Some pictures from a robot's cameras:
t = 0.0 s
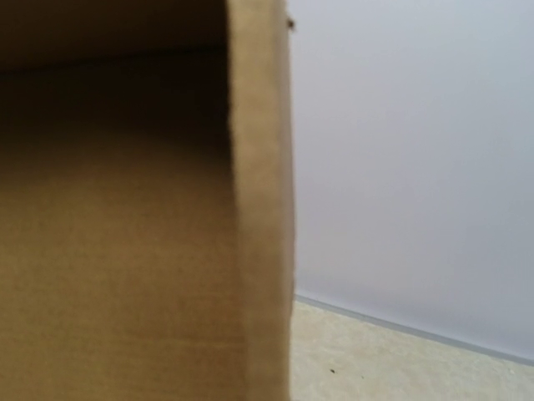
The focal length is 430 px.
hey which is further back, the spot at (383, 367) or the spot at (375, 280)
spot at (375, 280)
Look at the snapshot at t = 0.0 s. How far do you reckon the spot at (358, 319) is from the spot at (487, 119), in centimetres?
32.1
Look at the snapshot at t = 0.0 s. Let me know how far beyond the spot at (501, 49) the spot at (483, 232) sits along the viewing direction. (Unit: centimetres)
7.4
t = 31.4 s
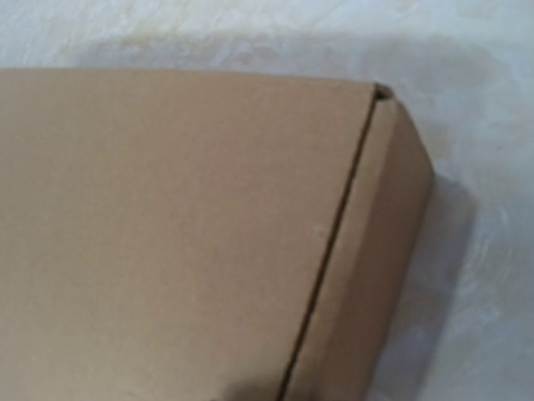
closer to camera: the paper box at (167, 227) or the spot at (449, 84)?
paper box at (167, 227)
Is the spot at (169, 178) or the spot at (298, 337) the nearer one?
spot at (298, 337)
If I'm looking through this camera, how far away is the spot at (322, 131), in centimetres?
10.3
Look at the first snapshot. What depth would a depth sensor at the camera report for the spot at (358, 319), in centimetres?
58.6
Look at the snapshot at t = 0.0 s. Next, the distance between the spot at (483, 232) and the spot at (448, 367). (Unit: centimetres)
18.7
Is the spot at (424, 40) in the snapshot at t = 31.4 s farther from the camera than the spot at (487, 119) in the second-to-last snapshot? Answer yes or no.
No.
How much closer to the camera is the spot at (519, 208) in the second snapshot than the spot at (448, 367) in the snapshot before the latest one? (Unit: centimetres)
39.4
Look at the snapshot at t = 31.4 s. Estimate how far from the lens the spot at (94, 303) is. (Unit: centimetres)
12.1
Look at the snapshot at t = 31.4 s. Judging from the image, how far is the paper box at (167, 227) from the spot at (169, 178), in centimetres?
1.4
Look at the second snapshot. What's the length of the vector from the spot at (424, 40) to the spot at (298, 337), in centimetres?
12.3
